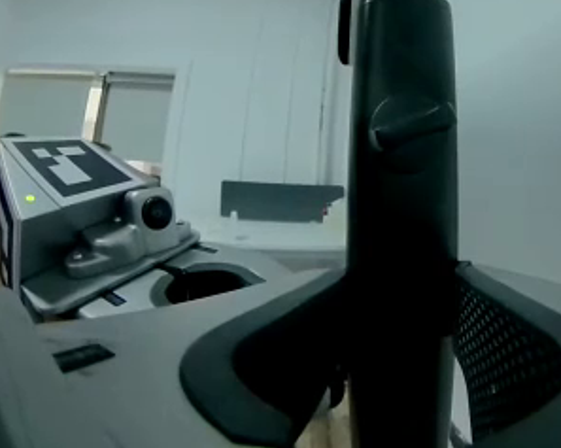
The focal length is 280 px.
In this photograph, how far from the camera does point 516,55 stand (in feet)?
1.398

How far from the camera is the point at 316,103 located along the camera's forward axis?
1.859 meters

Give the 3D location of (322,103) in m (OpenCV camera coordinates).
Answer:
(0.247, -0.811, 1.840)

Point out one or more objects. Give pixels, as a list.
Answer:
- knob (407, 120)
- black bar (403, 210)

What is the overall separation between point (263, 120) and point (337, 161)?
58.3 centimetres

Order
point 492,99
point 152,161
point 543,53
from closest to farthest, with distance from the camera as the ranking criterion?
1. point 543,53
2. point 492,99
3. point 152,161

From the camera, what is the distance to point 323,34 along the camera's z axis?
1.755 m

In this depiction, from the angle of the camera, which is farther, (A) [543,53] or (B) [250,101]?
(B) [250,101]

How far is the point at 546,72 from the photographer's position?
34.5cm

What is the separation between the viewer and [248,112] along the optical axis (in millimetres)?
1940

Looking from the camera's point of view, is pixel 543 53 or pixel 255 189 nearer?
pixel 543 53

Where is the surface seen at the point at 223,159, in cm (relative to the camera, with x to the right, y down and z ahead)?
(-39.5, -41.6, 202.0)

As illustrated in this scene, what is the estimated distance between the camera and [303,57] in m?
1.811

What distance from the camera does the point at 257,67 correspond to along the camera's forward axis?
1873 millimetres

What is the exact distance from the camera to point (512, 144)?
506 millimetres

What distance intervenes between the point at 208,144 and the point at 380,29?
2056mm

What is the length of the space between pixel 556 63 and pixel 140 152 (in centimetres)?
246.2

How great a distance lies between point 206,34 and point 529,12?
2.108 metres
